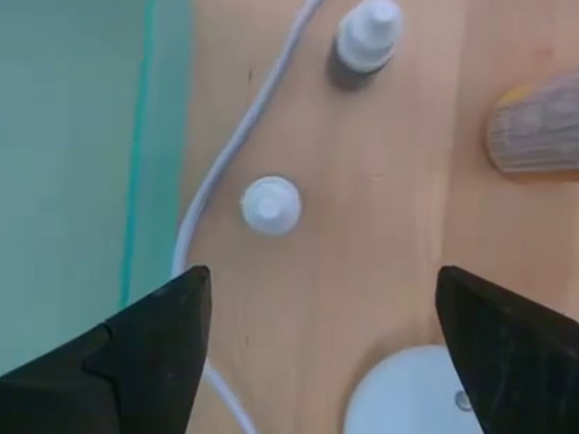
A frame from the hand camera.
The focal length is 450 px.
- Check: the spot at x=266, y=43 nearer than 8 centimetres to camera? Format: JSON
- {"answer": false}
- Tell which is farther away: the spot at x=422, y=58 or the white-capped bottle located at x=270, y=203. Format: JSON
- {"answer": "spot at x=422, y=58"}
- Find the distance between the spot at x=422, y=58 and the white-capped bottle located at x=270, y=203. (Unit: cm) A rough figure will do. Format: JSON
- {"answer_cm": 8}
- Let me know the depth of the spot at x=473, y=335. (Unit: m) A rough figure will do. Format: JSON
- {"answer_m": 0.09}
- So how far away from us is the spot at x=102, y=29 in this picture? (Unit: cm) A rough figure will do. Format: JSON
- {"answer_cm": 16}
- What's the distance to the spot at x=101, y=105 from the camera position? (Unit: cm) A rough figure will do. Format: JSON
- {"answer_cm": 16}
